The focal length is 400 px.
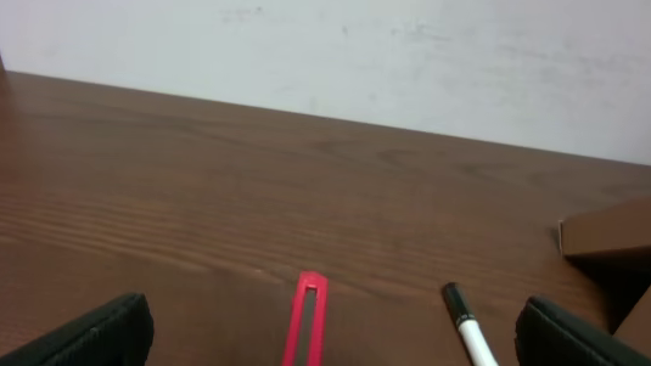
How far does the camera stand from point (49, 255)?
323 millimetres

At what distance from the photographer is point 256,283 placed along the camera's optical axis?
322 mm

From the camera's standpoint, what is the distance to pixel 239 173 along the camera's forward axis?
462mm

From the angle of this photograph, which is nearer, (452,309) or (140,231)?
(452,309)

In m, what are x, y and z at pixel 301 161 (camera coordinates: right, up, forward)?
(-0.031, 0.028, 0.503)

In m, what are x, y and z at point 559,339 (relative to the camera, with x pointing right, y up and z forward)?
(0.047, -0.032, 0.079)

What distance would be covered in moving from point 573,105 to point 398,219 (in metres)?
0.366

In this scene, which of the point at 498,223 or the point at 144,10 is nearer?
the point at 498,223

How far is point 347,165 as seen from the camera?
19.84 inches

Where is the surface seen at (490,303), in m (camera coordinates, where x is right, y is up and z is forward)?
(0.139, -0.101, 0.331)

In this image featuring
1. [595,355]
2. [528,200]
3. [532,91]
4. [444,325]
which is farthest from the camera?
[532,91]

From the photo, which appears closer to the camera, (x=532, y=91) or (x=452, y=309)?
(x=452, y=309)

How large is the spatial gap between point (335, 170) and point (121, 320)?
0.410 metres

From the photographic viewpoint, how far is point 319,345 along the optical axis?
27.5cm

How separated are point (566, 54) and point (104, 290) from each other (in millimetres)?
618

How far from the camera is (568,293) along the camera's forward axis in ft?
1.150

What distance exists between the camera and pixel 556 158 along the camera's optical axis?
1.942 feet

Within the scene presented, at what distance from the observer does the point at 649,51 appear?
1.736 feet

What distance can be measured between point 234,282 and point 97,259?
0.114 meters

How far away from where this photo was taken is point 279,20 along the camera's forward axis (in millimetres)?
562

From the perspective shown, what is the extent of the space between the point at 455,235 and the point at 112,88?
22.41 inches

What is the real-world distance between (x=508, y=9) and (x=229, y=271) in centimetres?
48.7

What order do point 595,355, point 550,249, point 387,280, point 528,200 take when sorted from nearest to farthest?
point 595,355 < point 387,280 < point 550,249 < point 528,200
